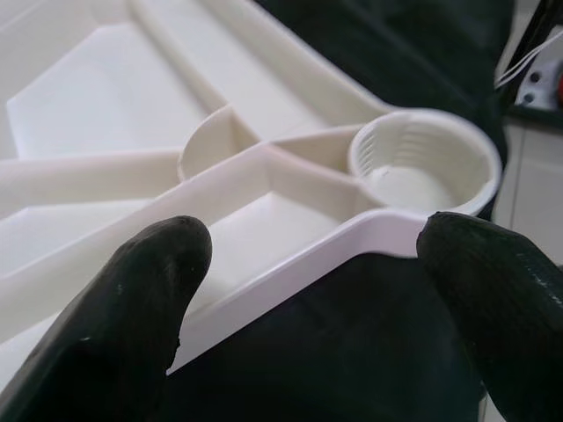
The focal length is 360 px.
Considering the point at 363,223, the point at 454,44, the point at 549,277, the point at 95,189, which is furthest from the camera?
the point at 454,44

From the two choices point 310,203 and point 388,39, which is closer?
point 310,203

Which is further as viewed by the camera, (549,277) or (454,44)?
(454,44)

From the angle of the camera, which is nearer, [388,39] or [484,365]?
[484,365]

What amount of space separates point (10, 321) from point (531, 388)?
0.160 metres

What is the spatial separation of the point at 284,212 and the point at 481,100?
5.99 inches

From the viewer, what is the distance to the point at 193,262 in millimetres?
90

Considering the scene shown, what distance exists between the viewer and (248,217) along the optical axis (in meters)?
0.156

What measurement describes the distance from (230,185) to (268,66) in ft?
0.351

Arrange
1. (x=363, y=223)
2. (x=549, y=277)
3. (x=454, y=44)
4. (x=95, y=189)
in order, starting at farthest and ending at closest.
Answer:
(x=454, y=44) > (x=95, y=189) > (x=363, y=223) > (x=549, y=277)

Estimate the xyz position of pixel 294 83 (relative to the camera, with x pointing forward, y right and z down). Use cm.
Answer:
(21.3, 0.4, -7.3)

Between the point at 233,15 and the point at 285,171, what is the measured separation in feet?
0.466

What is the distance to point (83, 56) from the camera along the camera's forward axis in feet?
0.798

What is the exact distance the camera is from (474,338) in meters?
0.072

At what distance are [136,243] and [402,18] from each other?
26.2cm

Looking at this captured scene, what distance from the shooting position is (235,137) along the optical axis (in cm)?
18.5

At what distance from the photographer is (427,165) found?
0.585 feet

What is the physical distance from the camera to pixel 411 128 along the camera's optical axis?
0.171 m

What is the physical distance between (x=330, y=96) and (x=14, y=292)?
0.170 meters

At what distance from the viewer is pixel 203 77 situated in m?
0.214

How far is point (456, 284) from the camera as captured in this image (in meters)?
0.080

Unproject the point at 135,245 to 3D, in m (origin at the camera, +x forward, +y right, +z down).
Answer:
(0.075, -0.032, 0.008)

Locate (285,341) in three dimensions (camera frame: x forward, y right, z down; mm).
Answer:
(145, -1, 55)
